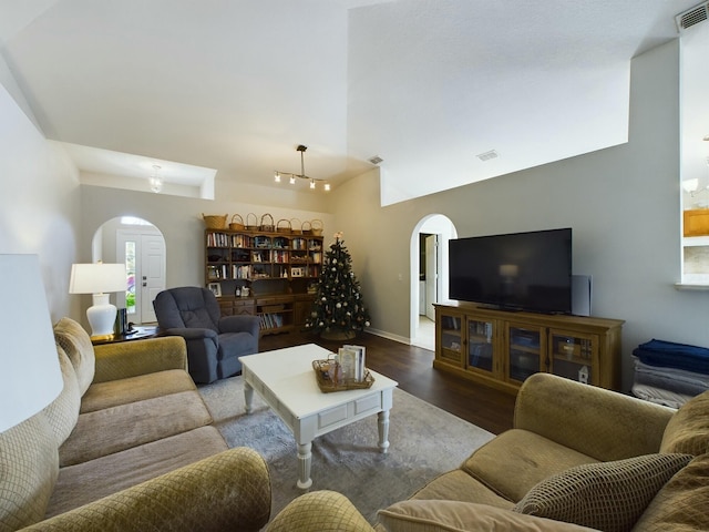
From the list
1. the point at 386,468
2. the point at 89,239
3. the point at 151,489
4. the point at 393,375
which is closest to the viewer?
the point at 151,489

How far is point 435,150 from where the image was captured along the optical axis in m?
4.18

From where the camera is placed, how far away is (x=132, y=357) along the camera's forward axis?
2074 millimetres

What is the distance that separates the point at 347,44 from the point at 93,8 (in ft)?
5.85

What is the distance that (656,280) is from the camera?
2.32m

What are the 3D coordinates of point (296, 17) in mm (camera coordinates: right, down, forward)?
(-428, -1828, 2094)

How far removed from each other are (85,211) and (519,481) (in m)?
5.79

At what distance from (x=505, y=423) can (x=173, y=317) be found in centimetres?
339

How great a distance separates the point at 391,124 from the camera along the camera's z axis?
142 inches

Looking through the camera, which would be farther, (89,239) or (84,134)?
(89,239)

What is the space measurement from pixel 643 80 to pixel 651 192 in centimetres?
95

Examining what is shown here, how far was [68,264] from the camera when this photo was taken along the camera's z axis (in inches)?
144

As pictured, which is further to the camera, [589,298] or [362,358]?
[589,298]

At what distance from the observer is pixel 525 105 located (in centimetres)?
309

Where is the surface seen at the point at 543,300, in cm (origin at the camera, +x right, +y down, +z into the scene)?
(180, 33, 271)

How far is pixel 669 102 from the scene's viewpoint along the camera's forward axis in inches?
88.3

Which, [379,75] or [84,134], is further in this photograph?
[84,134]

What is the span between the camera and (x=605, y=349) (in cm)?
225

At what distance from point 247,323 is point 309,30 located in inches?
117

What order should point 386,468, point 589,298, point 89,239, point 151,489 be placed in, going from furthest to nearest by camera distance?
point 89,239 → point 589,298 → point 386,468 → point 151,489

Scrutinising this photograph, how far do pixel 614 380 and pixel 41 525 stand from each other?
339cm

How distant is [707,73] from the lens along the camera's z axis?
236cm

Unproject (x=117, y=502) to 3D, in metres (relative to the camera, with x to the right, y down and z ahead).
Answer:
(-0.63, 0.63, 0.76)
